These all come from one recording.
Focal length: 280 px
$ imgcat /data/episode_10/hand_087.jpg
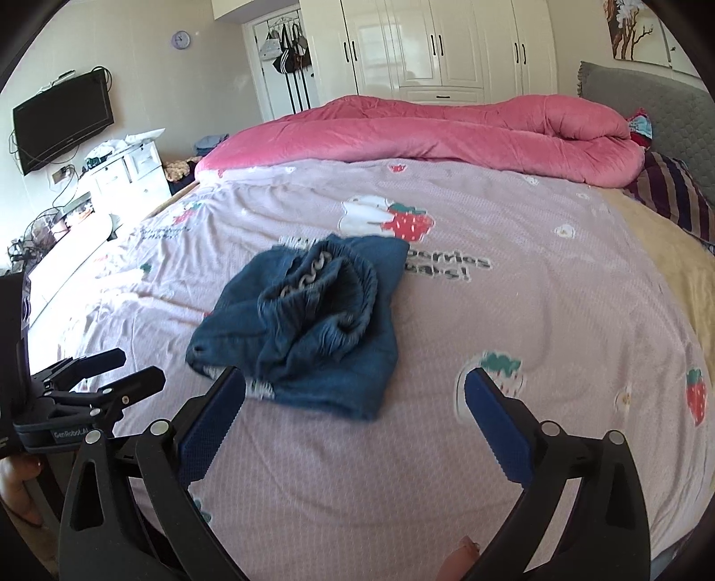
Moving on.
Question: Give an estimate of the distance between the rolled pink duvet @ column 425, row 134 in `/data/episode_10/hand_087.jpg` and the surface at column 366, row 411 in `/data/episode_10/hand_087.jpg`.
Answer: 0.638 m

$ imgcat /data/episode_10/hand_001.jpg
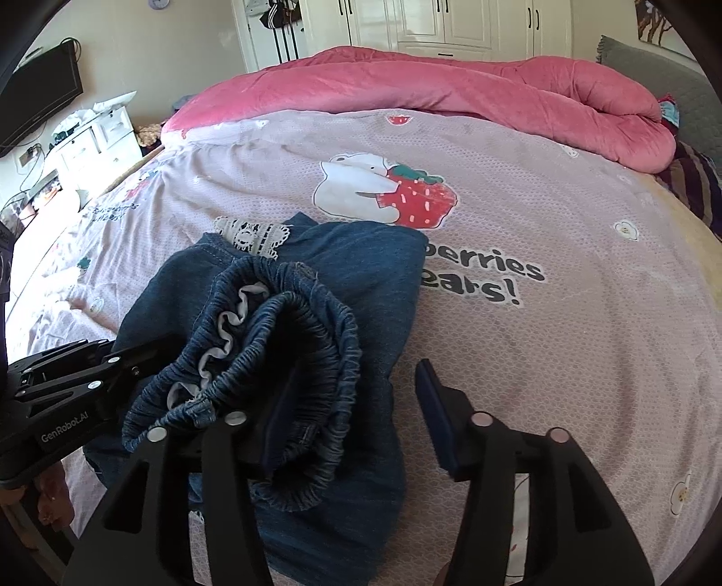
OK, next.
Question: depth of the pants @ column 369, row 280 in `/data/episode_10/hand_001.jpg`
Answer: 0.145 m

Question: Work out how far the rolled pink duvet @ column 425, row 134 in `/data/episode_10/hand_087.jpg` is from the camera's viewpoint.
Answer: 0.573 m

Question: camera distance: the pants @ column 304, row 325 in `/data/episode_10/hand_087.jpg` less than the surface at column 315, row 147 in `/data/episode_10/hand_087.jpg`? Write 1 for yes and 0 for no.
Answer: 1

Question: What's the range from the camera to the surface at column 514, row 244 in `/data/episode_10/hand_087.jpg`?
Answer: 0.324 m

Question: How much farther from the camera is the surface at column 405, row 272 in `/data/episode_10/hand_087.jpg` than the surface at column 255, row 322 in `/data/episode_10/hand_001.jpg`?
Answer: 0.216 m

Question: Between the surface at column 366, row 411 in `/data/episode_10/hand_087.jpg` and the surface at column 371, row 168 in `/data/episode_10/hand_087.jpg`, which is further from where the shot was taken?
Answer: the surface at column 371, row 168 in `/data/episode_10/hand_087.jpg`

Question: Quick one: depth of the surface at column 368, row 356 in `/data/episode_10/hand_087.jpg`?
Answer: 0.204 m

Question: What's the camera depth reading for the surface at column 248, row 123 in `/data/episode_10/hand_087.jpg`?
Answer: 2.601 m

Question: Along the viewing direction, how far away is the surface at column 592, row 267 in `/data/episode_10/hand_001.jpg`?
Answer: 0.179 m

